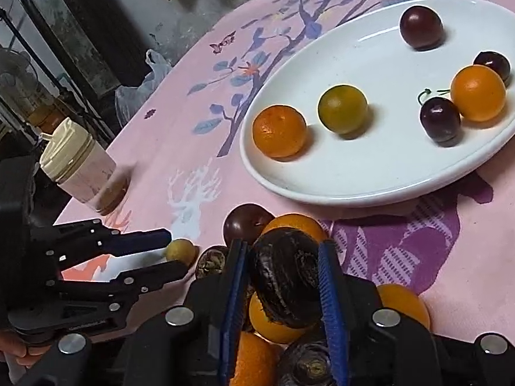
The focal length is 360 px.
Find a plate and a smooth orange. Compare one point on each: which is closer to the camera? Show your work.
Plate: pixel (393, 163), depth ≈ 23.6 cm
Smooth orange: pixel (280, 129), depth ≈ 27.8 cm
Depths: 23.6 < 27.8
Closer to the camera: plate
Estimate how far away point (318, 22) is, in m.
0.491
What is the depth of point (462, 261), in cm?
16.6
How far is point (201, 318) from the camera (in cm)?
8.2
